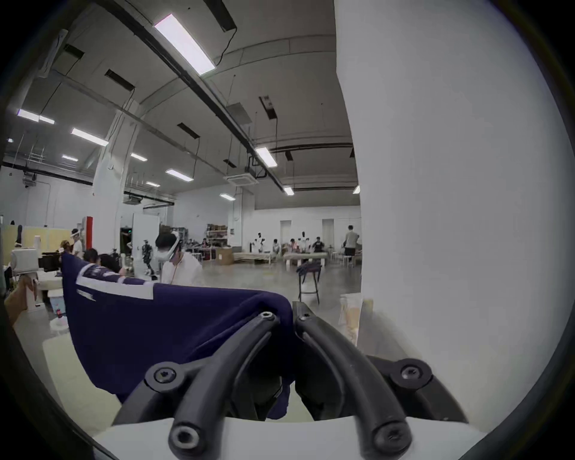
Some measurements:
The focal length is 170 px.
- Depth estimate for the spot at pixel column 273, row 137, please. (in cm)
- Roughly 630.6 centimetres.
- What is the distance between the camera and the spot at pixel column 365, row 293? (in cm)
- Maybe 111.8 centimetres.
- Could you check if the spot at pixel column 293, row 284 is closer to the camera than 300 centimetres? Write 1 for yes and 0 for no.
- 0
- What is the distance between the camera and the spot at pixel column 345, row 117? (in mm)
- It's roughly 4920 millimetres from the lens.
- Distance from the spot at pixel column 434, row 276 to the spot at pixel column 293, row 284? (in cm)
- Just about 432.6 centimetres.
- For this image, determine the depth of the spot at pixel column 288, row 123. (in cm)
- 542.9 centimetres from the camera.
